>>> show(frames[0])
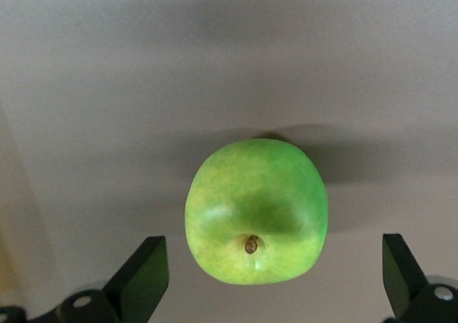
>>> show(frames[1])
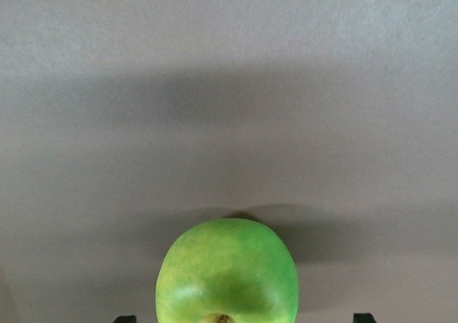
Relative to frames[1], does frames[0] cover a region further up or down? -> Down.
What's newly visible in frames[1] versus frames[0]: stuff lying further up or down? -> Up.
